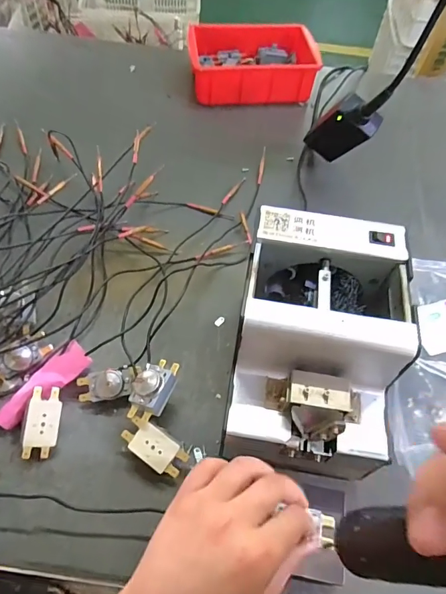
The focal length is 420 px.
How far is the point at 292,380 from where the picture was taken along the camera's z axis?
313 mm

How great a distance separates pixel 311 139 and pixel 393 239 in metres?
0.284

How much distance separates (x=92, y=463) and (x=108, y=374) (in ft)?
0.257

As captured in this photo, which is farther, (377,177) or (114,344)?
(377,177)

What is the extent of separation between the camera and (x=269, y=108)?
0.681 meters

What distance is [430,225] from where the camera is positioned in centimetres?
55.5

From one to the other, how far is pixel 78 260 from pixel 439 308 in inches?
14.61

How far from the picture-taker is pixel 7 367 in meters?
0.396

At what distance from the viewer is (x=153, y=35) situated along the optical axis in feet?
5.738

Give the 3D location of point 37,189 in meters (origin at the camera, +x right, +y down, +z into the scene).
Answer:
(-0.241, -0.140, 0.540)

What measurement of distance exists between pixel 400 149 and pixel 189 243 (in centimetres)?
36.3

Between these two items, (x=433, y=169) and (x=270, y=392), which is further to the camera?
(x=433, y=169)

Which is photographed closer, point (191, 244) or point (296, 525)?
point (296, 525)

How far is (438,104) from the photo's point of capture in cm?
66.3

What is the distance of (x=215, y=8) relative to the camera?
1829 mm

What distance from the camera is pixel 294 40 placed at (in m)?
0.705

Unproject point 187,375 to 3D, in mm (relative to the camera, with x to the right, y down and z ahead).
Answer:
(-37, 80, 425)

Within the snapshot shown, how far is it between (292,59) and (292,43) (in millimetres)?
25

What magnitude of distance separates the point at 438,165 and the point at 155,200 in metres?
0.415

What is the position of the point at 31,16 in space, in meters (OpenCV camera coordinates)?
(-0.839, -1.233, 1.826)

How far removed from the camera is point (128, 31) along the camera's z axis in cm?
142.5

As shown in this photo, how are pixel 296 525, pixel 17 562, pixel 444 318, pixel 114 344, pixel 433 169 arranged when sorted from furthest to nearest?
pixel 433 169 > pixel 114 344 > pixel 444 318 > pixel 17 562 > pixel 296 525

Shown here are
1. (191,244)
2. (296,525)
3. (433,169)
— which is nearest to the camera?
(296,525)
